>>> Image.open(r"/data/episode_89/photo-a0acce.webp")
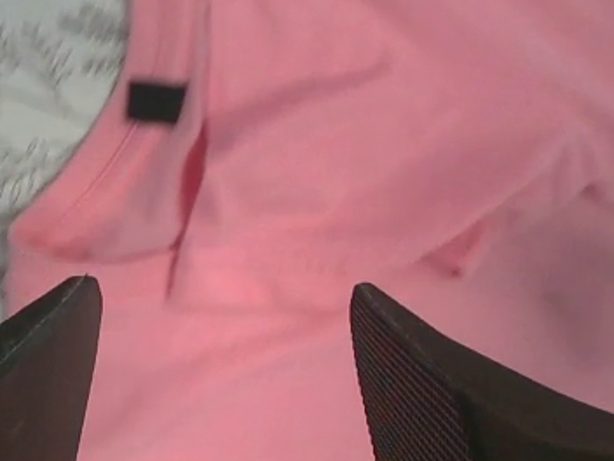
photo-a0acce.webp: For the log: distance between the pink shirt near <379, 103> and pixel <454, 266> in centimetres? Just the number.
7.6
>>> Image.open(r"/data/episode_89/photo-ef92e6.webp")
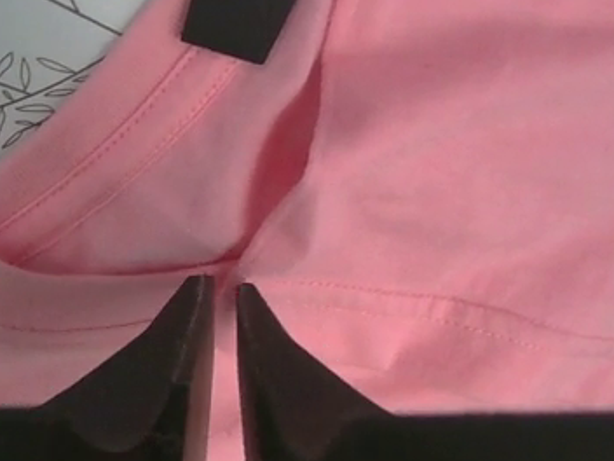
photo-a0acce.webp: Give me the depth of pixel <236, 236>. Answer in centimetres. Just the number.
26.5
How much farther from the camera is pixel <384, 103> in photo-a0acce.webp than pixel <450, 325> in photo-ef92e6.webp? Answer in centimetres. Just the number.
9.9
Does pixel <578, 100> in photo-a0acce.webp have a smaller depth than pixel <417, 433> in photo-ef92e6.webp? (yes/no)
No
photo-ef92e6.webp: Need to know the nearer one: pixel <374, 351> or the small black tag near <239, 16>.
small black tag near <239, 16>
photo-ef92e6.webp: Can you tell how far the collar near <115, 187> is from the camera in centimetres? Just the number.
14.6
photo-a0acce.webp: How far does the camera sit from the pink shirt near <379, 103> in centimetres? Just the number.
28.3
